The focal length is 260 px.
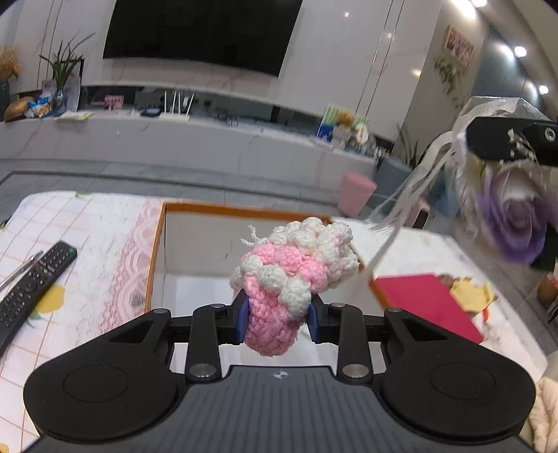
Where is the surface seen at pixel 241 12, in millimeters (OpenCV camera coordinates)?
(-232, -1357, 1142)

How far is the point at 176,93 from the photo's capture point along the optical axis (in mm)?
1431

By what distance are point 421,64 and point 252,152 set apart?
1.64 m

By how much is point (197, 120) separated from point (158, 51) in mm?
557

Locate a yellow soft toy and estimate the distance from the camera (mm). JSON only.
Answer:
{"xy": [471, 289], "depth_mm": 370}

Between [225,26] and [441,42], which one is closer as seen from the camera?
[225,26]

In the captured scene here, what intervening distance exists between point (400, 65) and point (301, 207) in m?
1.46

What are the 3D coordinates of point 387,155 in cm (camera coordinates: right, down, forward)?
(78.3, -58.0, 173.3)

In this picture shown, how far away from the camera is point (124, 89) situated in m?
1.35

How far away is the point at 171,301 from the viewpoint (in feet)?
0.97

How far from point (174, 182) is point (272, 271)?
1420 mm

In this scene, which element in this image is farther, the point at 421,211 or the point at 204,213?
the point at 421,211

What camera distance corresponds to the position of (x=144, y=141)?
1.39m

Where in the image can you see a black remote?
(31, 282)

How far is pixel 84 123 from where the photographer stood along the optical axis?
119.1 centimetres

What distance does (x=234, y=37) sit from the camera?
1241 mm

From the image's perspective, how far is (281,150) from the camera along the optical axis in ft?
5.32

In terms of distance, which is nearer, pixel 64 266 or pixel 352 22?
pixel 64 266

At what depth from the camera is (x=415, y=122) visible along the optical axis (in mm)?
1926

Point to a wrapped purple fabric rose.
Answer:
(516, 223)
